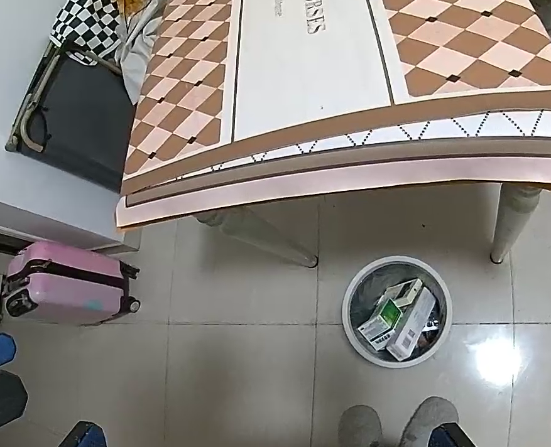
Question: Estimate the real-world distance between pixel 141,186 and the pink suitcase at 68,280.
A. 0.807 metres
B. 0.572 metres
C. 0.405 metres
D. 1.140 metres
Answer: A.

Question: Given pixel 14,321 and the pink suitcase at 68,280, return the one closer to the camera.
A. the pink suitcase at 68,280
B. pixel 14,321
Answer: A.

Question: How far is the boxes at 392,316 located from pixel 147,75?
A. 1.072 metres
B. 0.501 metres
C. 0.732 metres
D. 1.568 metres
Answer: C.

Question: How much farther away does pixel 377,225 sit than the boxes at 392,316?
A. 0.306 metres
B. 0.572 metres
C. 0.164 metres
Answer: A.

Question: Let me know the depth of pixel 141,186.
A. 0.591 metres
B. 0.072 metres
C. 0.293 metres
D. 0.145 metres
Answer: A.

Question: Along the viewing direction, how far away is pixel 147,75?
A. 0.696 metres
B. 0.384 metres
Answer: A.

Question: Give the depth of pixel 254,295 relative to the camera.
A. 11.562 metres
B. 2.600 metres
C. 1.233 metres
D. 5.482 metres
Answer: C.

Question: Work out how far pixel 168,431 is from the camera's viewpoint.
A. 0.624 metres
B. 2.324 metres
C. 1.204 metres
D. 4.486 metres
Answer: C.

